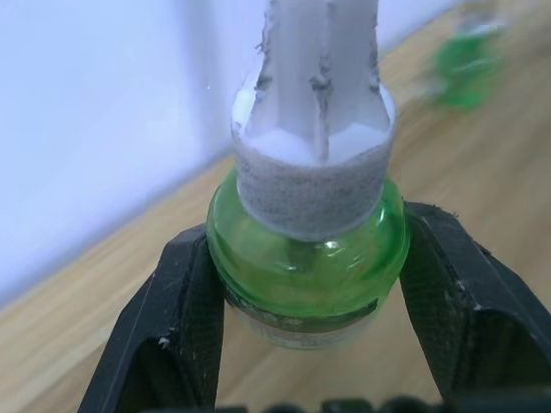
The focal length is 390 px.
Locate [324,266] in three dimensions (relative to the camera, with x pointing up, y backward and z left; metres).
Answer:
(-0.011, -0.070, -0.009)

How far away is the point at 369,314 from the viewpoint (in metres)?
0.08

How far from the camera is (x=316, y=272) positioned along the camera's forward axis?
0.232 feet

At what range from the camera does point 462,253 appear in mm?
71

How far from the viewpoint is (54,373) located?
0.501 ft

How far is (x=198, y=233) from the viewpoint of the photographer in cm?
8.3

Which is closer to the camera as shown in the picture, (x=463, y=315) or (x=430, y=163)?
(x=463, y=315)

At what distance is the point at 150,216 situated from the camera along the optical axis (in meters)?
0.20

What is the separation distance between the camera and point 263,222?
0.07 metres

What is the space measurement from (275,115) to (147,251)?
14.8 cm

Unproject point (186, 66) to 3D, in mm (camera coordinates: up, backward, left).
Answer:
(77, -215, 49)

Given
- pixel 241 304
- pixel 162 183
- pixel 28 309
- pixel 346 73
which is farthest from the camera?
pixel 162 183

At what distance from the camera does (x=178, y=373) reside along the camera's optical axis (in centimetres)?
6.5

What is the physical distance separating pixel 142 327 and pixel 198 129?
19.3cm

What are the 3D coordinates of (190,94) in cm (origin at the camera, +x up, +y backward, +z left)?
(6.4, -22.6, 4.9)

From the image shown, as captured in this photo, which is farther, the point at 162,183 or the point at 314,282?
the point at 162,183

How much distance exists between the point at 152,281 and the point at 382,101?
50 mm

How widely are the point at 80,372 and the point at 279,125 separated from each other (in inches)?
5.56

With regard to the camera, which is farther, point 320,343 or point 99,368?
point 320,343

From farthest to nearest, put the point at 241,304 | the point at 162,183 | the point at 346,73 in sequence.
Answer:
the point at 162,183 > the point at 241,304 > the point at 346,73

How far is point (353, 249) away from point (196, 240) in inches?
1.24

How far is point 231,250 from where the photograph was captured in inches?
2.97

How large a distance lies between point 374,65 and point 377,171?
0.64 inches
